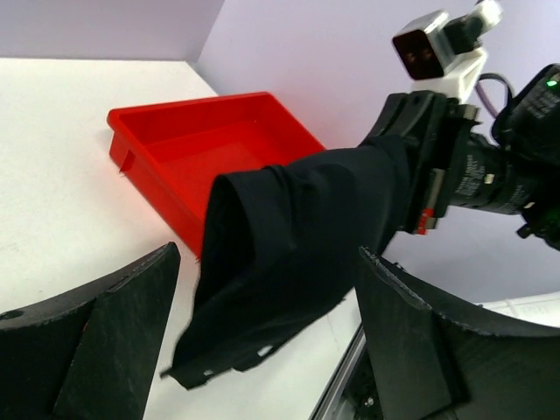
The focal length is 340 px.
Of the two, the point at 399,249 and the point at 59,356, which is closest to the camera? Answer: the point at 59,356
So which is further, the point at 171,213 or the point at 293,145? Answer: the point at 293,145
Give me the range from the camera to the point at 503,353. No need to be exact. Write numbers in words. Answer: fifty millimetres
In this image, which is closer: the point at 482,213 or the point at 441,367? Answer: the point at 441,367
